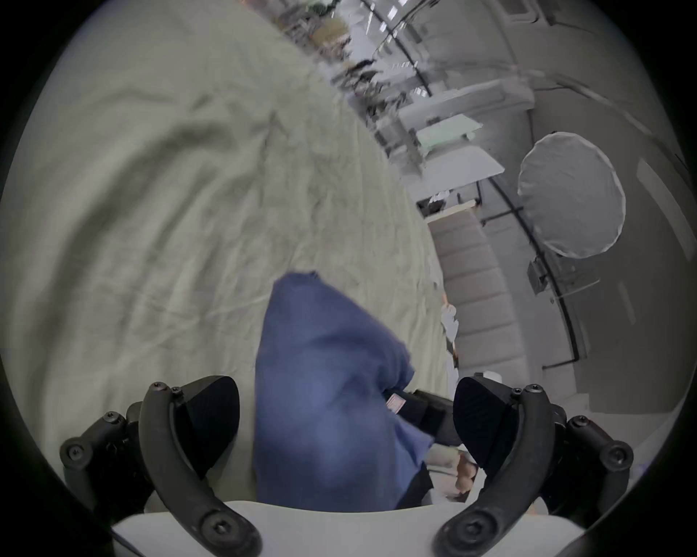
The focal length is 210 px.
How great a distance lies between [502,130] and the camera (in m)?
3.960

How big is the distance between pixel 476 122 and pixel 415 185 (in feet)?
6.781

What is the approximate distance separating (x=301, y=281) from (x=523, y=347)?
1.066m

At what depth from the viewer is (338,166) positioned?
0.299m

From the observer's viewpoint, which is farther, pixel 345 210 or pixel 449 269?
pixel 449 269

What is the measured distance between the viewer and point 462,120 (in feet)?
9.842

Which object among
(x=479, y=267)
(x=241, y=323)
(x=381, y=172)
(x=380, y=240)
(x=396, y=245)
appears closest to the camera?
(x=241, y=323)

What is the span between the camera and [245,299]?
110 mm

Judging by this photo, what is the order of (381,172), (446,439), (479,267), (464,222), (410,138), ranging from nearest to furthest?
(446,439), (381,172), (479,267), (464,222), (410,138)

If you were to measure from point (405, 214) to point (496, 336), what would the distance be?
706mm

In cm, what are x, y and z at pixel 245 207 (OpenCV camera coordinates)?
(-7.2, -4.9, 12.6)

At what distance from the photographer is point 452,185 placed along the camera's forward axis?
2.492 metres

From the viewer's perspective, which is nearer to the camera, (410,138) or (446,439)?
(446,439)

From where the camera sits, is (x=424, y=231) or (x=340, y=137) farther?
(x=424, y=231)

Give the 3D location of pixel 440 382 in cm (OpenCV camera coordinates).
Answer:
(26.4, 29.7, 51.0)

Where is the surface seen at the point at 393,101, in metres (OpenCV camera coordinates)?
(1.418, -5.683, 4.904)

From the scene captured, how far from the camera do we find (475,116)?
386.9 centimetres

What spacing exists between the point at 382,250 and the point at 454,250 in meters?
0.944

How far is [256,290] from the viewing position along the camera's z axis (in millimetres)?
119

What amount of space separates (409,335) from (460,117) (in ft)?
16.443

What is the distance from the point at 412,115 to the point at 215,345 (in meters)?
6.196

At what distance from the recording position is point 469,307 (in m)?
0.927

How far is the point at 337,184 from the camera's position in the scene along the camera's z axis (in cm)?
27.4
